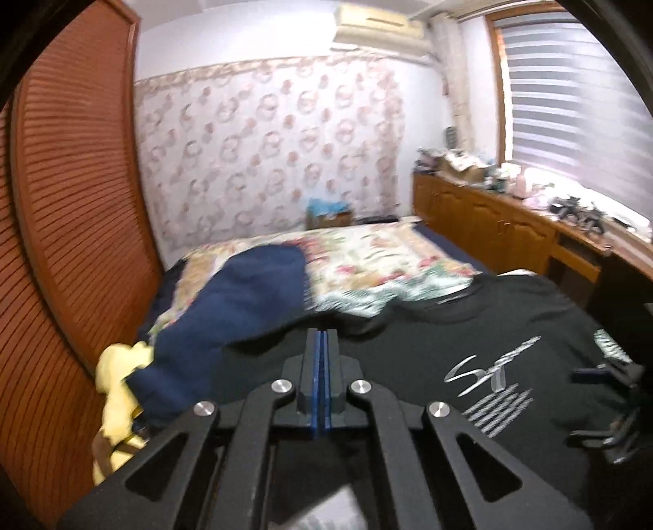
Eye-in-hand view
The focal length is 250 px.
> Camera-to-navy garment at (245, 310) range?
25 centimeters
> Hey, which is nearer the camera, the point at (251, 240) or the point at (357, 252)?
the point at (357, 252)
> What's the camera's distance to the point at (475, 293)?
39 centimeters
> Depth comparison between the point at (167, 213) and the point at (197, 349): which is farther?
the point at (167, 213)
> Tell me the distance from the viewpoint to the point at (287, 142).
176 centimeters
